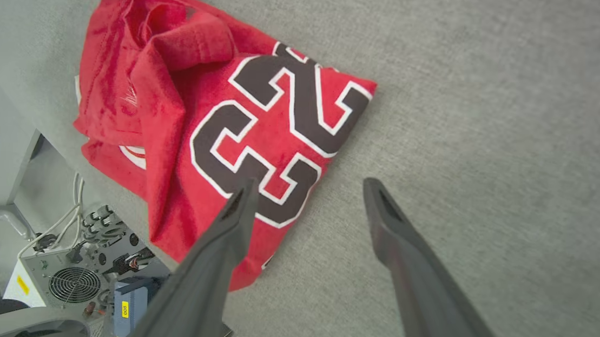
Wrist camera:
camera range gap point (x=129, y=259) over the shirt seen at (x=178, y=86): 0.378 meters
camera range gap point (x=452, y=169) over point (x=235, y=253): 0.054 meters
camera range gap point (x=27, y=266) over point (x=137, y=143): 0.480 meters
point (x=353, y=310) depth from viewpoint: 0.162 meters
